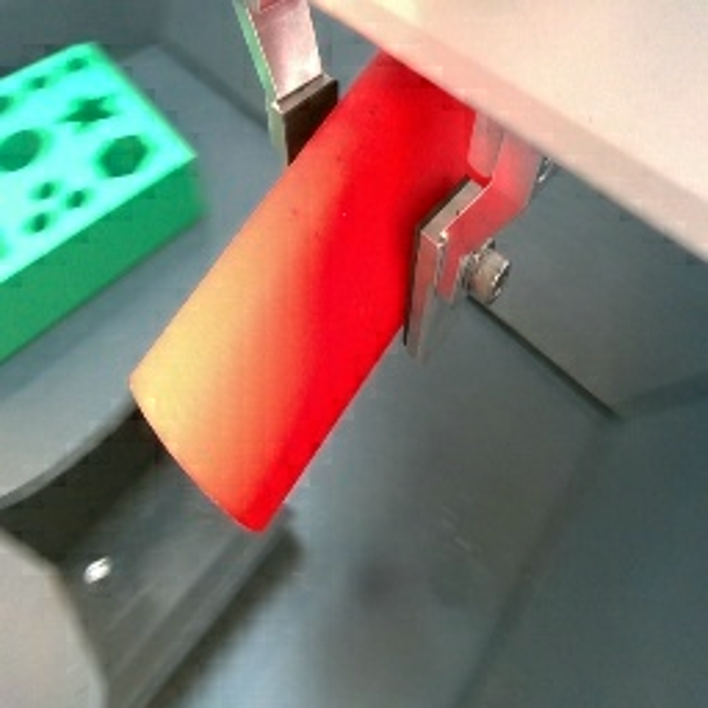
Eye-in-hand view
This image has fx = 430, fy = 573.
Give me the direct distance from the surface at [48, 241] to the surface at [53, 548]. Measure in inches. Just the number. 7.2
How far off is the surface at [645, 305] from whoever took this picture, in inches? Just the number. 11.5
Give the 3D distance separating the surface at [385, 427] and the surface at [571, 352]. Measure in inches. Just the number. 5.7
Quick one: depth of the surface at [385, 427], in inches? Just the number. 12.4
